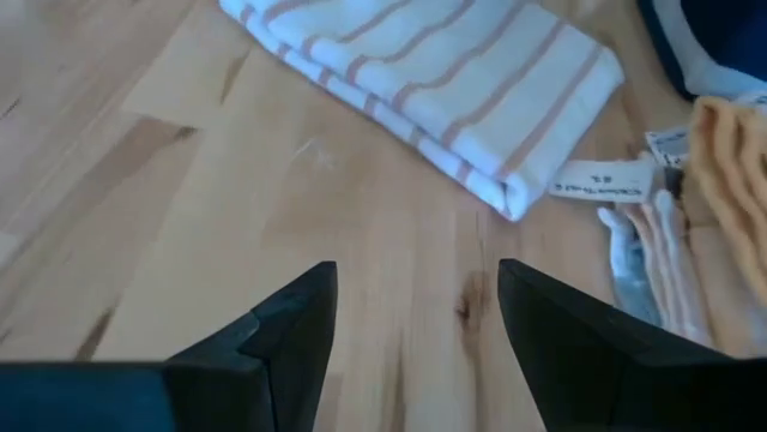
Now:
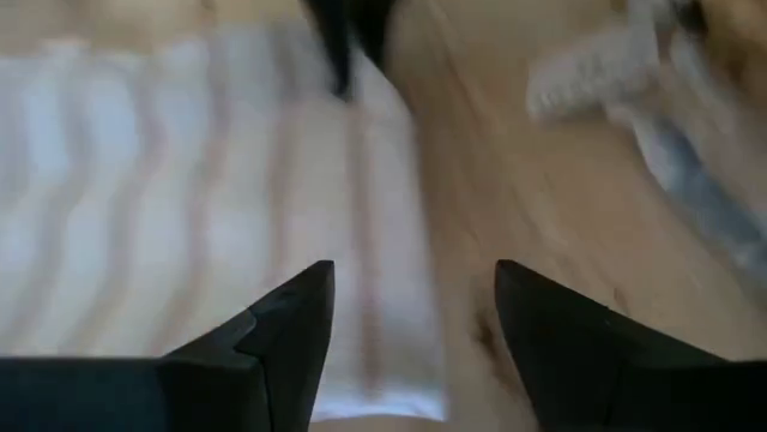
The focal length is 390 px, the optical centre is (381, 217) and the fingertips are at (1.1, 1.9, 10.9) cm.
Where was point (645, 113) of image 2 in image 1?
[623, 225]
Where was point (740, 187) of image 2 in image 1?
[661, 300]
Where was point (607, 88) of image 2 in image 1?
[607, 195]
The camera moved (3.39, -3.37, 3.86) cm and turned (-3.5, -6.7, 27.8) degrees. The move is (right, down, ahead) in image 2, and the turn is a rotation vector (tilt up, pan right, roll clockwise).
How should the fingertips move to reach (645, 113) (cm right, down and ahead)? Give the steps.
Same point in image 1: (623, 225)
Lens distortion: small
Without the rotation = (623, 225) rotated by (3.5, 6.7, -27.8) degrees = (659, 66)
Shift in y = 66 - 113 = -47 px
Pixels from centre = 66 - 217 = -151 px
Depth = (focal length * move down - pixels from centre * move ahead) / shift = (390 * (-3.37) - (-151) * 3.86) / (-47) = (-1314.3 - (-582.86)) / (-47) = -731.44 / (-47) = 15.6 cm
Right of the camera = (x - centre x) * depth / focal length = (645 - 381) * 15.6 / 390 = 10.6 cm
Down from the camera = (y - centre y) * depth / focal length = (113 - 217) * 15.6 / 390 = -4.2 cm
Offset = (right, down, depth) - fingertips = (10.6, -4.2, 15.6) - (1.1, 1.9, 10.9) = (9.5, -6.1, 4.7) cm
Would closing now pinch that exact spot? no
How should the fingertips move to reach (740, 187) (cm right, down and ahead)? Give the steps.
Same point in image 1: (661, 300)
Lens distortion: small
Without the rotation = (661, 300) rotated by (3.5, 6.7, -27.8) degrees = (737, 118)
Shift in y = 118 - 187 = -69 px
Pixels from centre = 118 - 217 = -99 px
Depth = (focal length * move down - pixels from centre * move ahead) / shift = (390 * (-3.37) - (-99) * 3.86) / (-69) = (-1314.3 - (-382.14)) / (-69) = -932.16 / (-69) = 13.5 cm
Right of the camera ~ 12.6 cm
Down from the camera ~ -1.0 cm
Offset = (right, down, depth) - fingertips = (12.6, -1.0, 13.5) - (1.1, 1.9, 10.9) = (11.5, -2.9, 2.6) cm
Would closing now pinch that exact spot? no
